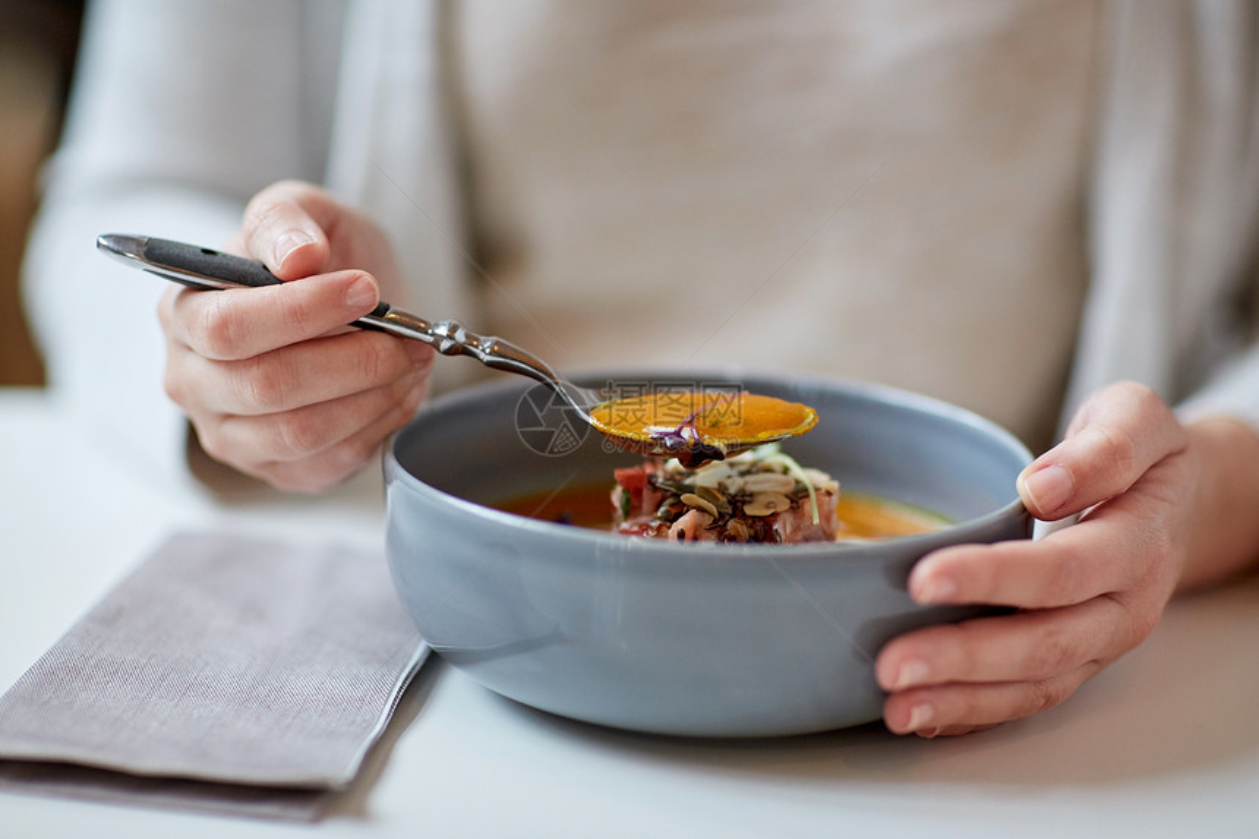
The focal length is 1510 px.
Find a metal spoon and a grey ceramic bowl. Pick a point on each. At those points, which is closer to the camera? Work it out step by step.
Metal spoon: at (431, 333), depth: about 42.6 cm
Grey ceramic bowl: at (680, 593), depth: about 34.6 cm
Comparison: 34.6 < 42.6
Closer to the camera: grey ceramic bowl
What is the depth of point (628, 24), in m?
0.602
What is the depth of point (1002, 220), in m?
0.616
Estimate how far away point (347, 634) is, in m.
0.428
